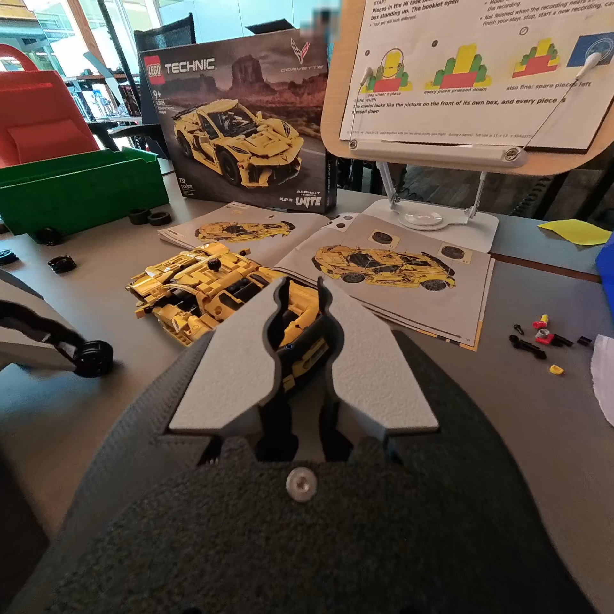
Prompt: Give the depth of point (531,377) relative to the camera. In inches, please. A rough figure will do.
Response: 9 in.

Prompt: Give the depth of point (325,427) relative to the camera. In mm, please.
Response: 206 mm.

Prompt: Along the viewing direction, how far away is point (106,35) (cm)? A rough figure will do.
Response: 422 cm.

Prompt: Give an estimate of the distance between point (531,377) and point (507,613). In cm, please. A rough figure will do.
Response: 26 cm.

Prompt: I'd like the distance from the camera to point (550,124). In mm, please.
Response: 264 mm.

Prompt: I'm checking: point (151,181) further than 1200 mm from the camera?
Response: No.

